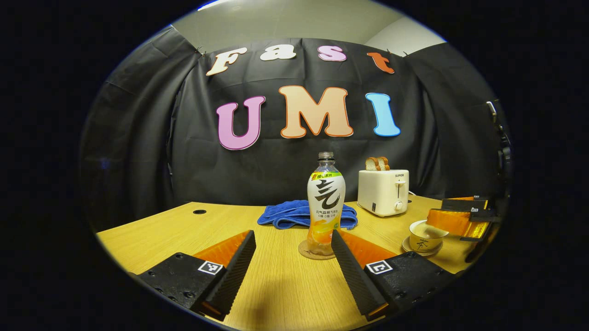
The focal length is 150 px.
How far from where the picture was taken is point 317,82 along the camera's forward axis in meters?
0.730

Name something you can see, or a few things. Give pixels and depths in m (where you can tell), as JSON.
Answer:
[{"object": "water bottle", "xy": [326, 202]}, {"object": "blue towel", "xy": [294, 215], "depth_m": 0.390}, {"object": "toaster", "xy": [383, 192], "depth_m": 0.405}]

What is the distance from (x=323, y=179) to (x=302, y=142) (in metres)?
0.539

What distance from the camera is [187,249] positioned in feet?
0.634

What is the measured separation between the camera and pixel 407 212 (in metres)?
0.390

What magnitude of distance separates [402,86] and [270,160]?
1.121m

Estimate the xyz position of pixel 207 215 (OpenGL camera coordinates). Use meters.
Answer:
(-0.313, -0.194, -0.431)

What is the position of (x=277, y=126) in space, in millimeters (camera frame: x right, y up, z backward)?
(-95, 246, -737)

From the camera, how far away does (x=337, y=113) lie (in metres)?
0.719

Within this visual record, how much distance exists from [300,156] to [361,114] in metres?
0.445

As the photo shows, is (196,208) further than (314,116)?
No

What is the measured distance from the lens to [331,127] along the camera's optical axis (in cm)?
72.0

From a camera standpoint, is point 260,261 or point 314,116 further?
point 314,116

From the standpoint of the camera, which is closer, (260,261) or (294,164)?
(260,261)

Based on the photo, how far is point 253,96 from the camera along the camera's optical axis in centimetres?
74.9

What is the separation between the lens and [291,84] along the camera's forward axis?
2.414ft

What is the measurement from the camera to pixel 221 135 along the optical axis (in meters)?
0.757

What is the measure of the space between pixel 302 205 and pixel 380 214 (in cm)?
25.9
